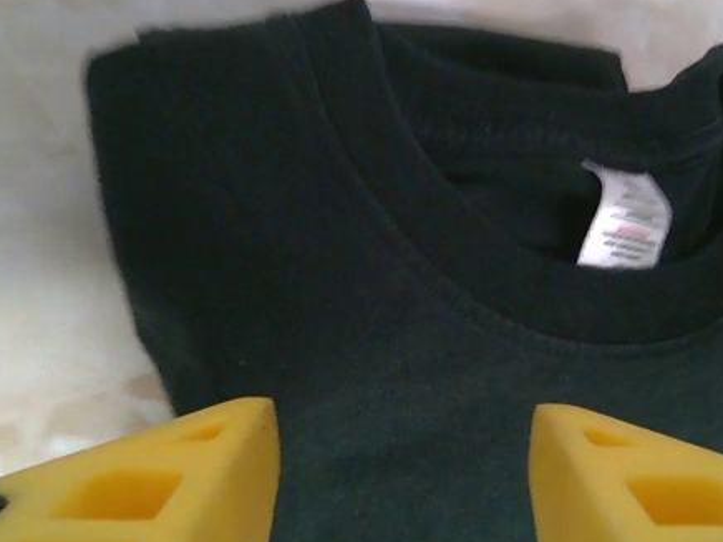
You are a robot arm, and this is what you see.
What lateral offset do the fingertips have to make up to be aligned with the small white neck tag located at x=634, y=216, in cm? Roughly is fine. Maybe 6 cm to the right.
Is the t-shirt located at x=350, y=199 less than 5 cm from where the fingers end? Nope.
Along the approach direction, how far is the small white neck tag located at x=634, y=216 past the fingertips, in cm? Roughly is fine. Close to 9 cm.
